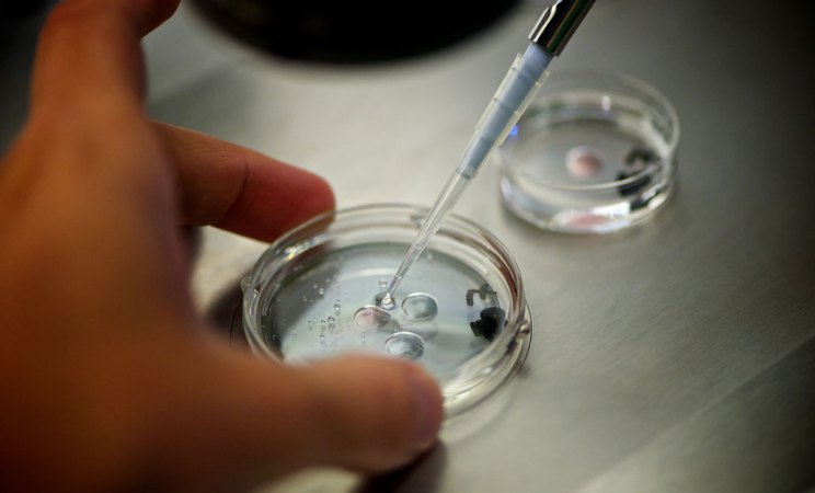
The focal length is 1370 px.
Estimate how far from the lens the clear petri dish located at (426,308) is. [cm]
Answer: 18.1
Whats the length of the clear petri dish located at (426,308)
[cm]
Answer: 3.8
